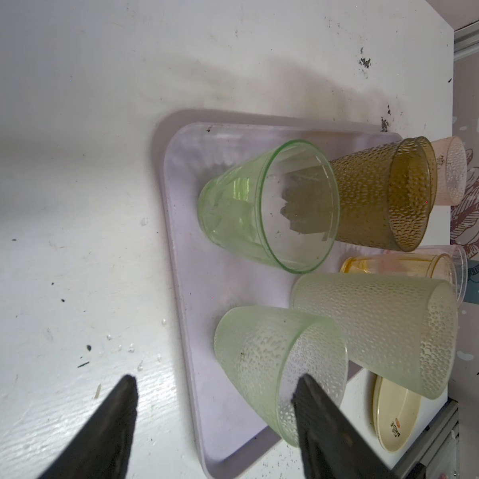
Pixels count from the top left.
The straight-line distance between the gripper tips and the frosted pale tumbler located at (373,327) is 15.5 centimeters.
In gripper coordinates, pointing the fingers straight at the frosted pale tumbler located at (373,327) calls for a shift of 11.7 centimeters right and 5.8 centimeters down.
